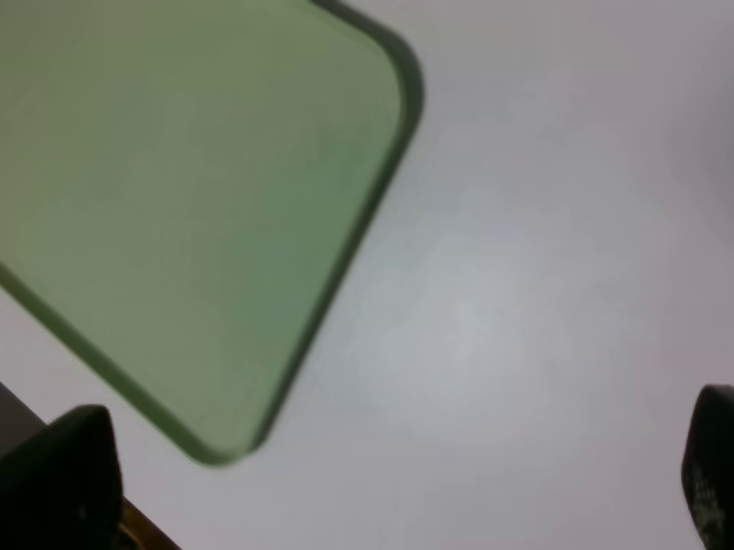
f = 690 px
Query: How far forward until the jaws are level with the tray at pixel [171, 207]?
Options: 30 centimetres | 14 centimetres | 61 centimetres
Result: 30 centimetres
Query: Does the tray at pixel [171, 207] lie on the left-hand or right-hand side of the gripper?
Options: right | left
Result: left
